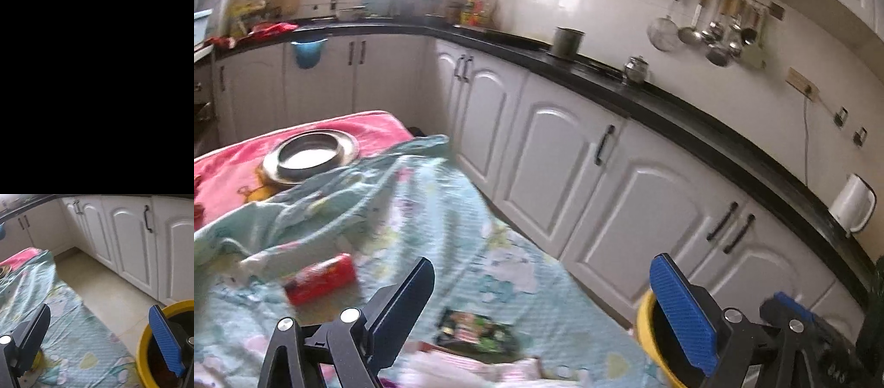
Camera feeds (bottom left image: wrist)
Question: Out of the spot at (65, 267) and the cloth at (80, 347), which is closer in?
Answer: cloth at (80, 347)

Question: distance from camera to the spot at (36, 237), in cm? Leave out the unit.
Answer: 153.8

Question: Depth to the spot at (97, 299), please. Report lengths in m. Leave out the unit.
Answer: 1.237

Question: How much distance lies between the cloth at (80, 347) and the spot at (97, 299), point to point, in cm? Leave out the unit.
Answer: 94.1

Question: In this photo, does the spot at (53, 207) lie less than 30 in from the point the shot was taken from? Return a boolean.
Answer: false

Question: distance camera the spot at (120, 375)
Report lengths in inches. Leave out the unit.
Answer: 9.4

